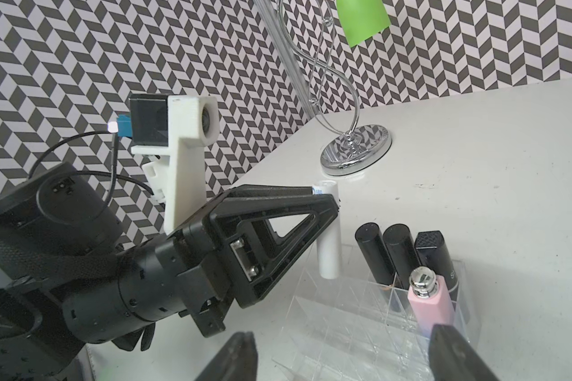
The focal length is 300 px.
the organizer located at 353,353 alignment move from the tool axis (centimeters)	2.3 right, then 16.7 down
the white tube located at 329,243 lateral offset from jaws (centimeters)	0.2 right
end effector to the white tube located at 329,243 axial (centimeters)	10.6
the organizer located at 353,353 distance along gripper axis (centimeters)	10.7
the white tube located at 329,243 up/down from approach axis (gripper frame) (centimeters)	5.2 down
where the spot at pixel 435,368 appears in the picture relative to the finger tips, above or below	below
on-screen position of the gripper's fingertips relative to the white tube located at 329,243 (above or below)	below
